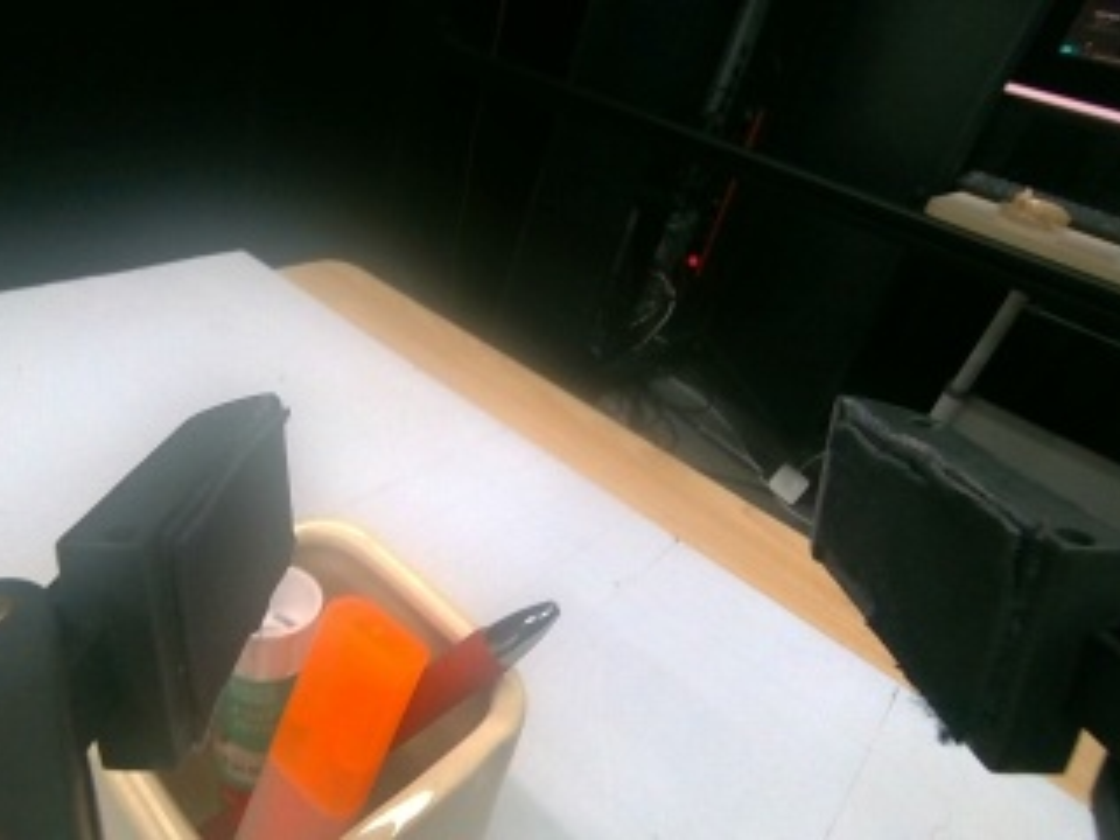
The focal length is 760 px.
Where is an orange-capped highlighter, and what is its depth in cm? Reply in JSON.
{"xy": [365, 656], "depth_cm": 15.5}
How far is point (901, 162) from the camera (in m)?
1.50
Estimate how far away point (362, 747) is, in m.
0.16
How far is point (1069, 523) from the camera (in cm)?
6.7
